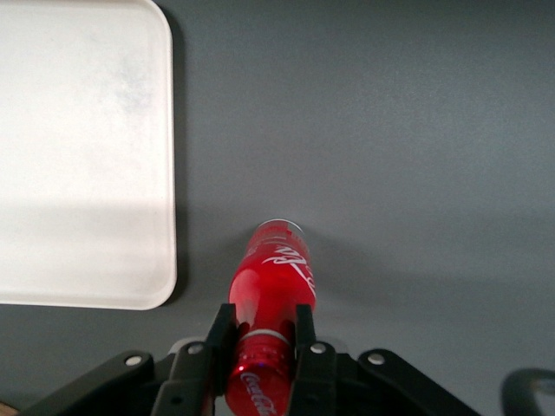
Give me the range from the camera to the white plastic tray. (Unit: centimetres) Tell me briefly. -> That's 29.9cm.
